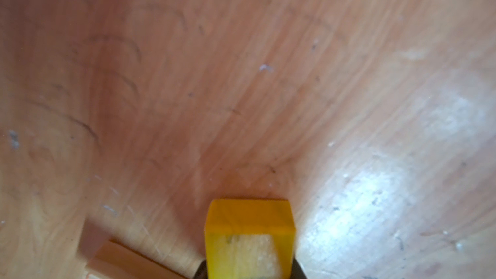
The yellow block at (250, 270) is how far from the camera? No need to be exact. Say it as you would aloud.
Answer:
eight centimetres
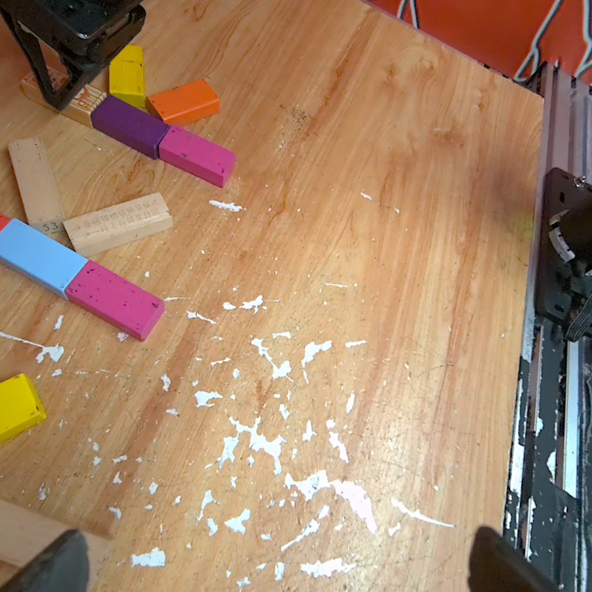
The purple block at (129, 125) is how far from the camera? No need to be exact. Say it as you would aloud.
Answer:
thirty-three centimetres
